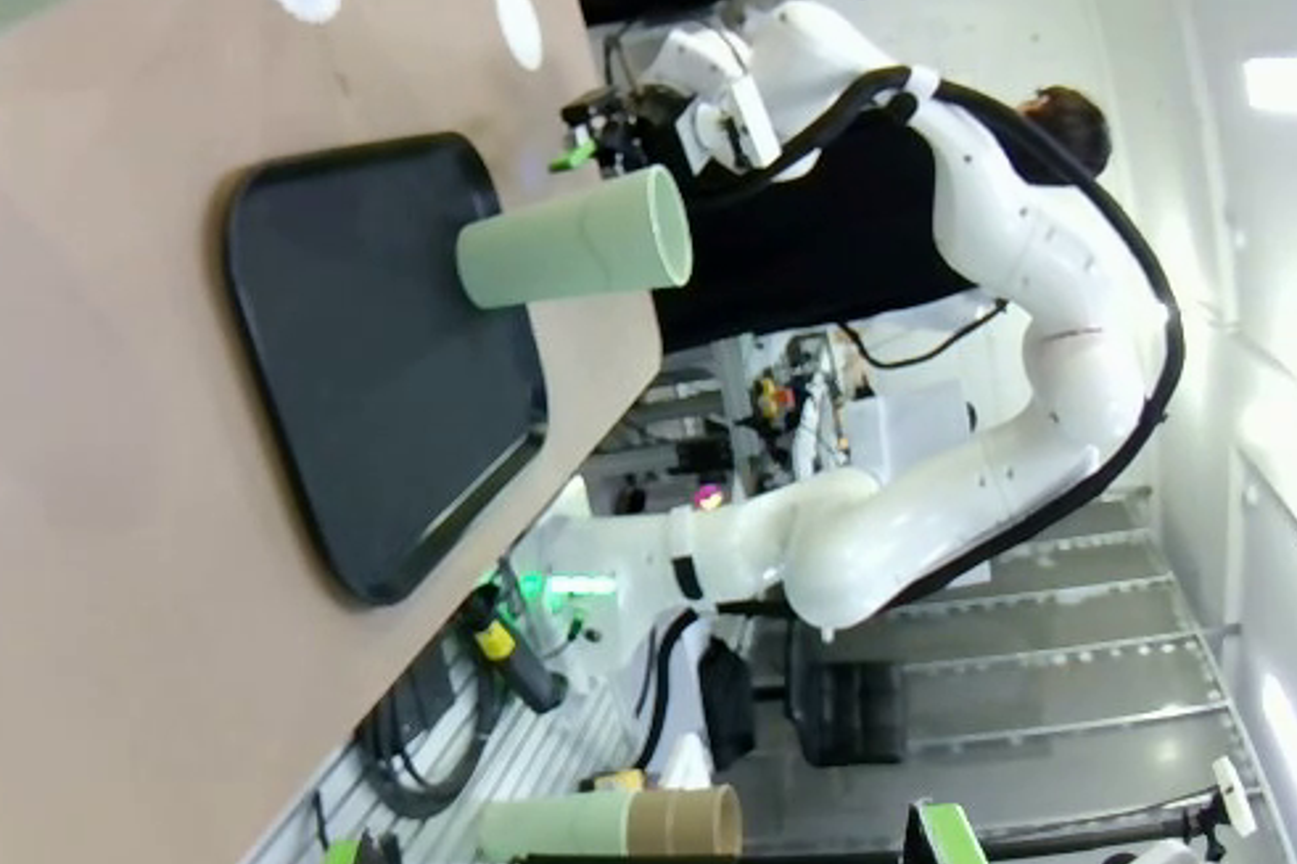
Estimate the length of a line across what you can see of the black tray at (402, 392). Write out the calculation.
Real size: about 26.7 cm
Edge pixels: (338, 150), (445, 554)
Size in pixels = sqrt((445 - 338)^2 + (554 - 150)^2) = 418 px
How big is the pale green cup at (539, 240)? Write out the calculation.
Real size: about 17.1 cm
Edge pixels: (458, 250), (687, 224)
Size in pixels = sqrt((687 - 458)^2 + (250 - 224)^2) = 230 px
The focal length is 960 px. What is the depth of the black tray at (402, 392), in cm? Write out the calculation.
Depth = focal length * real size / size in pixels = 960 * 26.7 / 418 = 61.3 cm
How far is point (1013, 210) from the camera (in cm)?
79.5
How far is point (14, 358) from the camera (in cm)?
33.7
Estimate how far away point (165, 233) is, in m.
0.423
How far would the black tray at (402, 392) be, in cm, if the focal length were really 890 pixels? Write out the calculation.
Depth = focal length * real size / size in pixels = 890 * 26.7 / 418 = 56.8 cm
